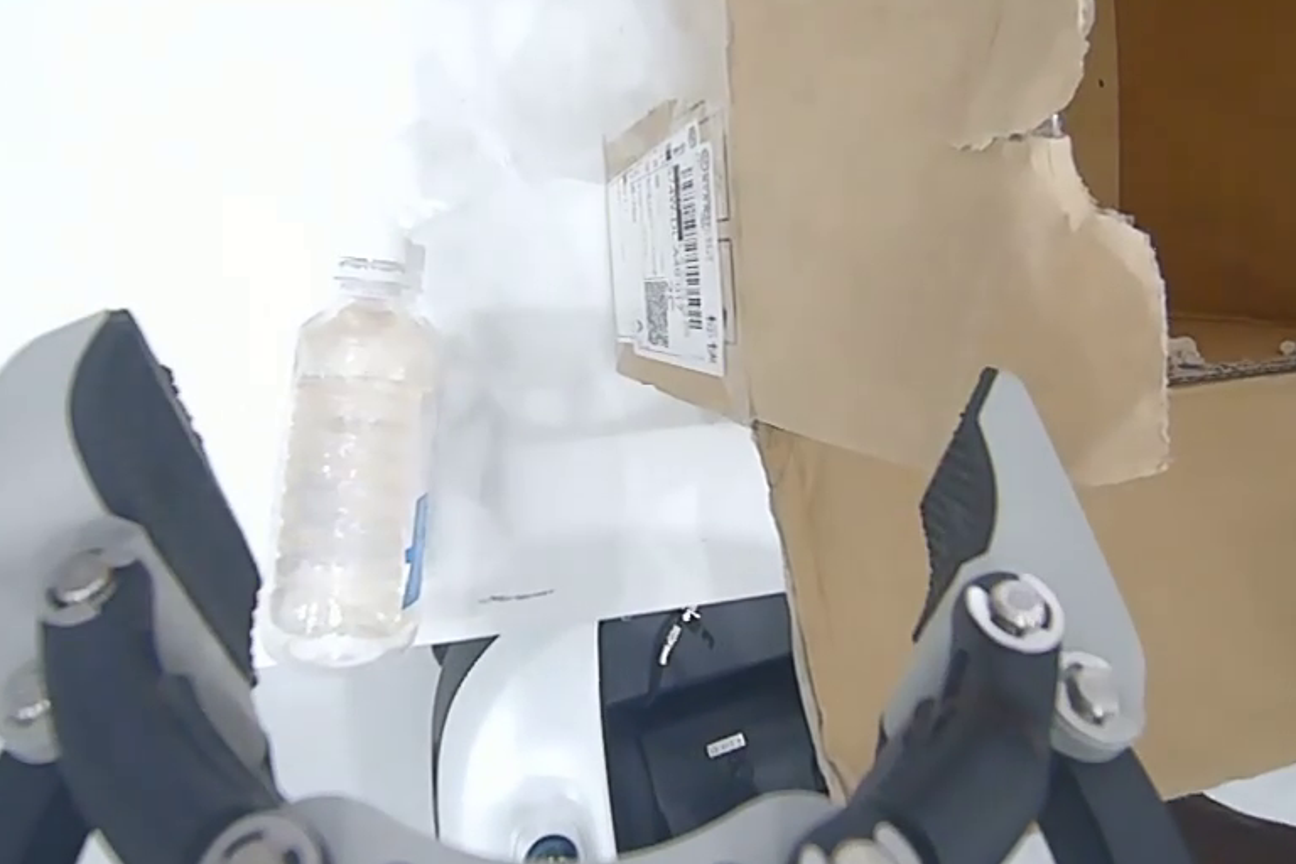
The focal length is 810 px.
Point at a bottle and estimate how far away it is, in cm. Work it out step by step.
Position in the image: (348, 471)
Edges: (336, 666), (377, 256)
Span in the image = sqrt((377 - 336)^2 + (666 - 256)^2) = 412 px
Real span ≈ 16.8 cm
Depth = focal length * real span / span in the image = 810 * 16.8 / 412 = 33.0 cm
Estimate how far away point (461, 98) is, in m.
0.378
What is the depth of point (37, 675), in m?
0.080
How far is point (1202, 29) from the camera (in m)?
0.388
